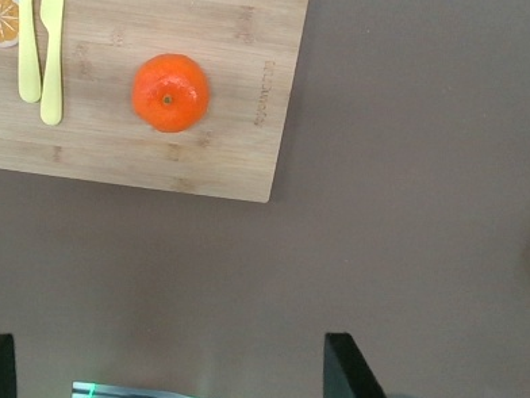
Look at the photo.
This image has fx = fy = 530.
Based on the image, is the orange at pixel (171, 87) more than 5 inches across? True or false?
false
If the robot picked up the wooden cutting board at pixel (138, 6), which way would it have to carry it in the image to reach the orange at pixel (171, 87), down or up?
down
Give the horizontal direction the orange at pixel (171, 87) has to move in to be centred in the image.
right
